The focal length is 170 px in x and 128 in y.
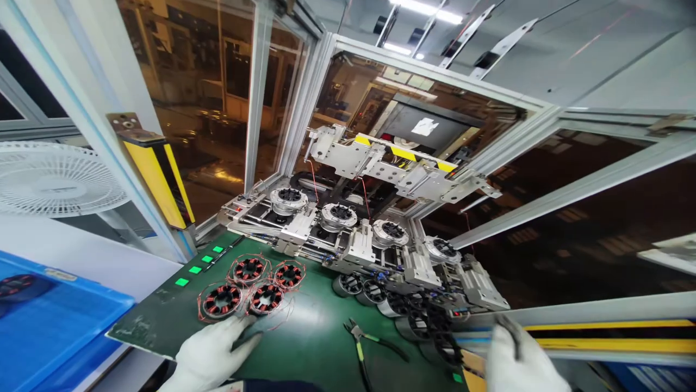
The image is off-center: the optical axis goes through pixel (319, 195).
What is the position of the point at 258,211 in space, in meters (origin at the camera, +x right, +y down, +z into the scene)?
(-0.223, 0.078, 0.625)

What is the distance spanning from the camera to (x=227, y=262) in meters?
0.441

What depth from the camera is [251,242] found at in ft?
1.682

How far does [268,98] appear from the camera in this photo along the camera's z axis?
2.730m

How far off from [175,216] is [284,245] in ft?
0.785

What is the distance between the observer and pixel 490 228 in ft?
2.201

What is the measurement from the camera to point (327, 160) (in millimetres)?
576

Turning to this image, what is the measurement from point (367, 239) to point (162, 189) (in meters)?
0.423

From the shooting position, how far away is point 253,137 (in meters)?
0.612

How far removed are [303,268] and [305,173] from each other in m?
0.668

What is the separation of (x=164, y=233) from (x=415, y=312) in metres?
0.666

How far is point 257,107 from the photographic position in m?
0.526

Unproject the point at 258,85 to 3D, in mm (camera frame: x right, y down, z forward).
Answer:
(-171, -407, 474)

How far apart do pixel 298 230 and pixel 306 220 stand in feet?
0.146

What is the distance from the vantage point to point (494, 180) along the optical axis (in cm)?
336.6

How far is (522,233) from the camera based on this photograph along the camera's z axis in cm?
254.1

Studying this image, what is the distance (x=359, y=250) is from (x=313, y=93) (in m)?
0.873

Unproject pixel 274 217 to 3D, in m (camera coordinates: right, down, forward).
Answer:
(-0.150, 0.096, 0.568)
